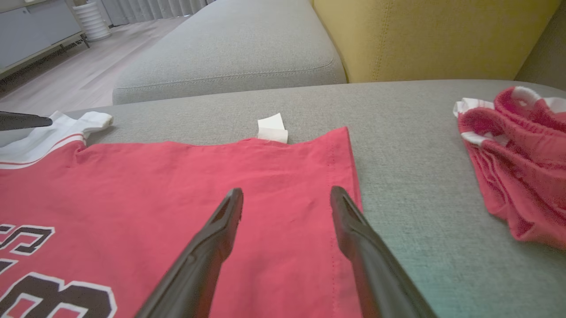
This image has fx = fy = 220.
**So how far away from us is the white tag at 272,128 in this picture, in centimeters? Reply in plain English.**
Measured from the camera, the white tag at 272,128 is 21.6 cm away.

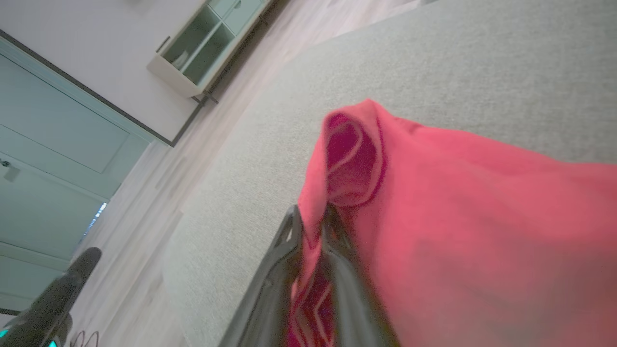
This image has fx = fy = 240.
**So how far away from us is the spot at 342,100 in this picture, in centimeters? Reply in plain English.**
Measured from the camera, the spot at 342,100 is 27.3 cm away.

